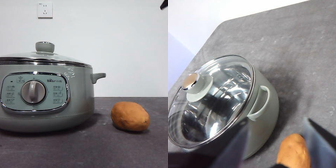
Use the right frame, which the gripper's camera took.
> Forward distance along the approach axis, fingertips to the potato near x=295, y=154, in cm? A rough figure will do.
13 cm
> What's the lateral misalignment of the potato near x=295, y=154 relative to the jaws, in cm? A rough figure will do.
4 cm right
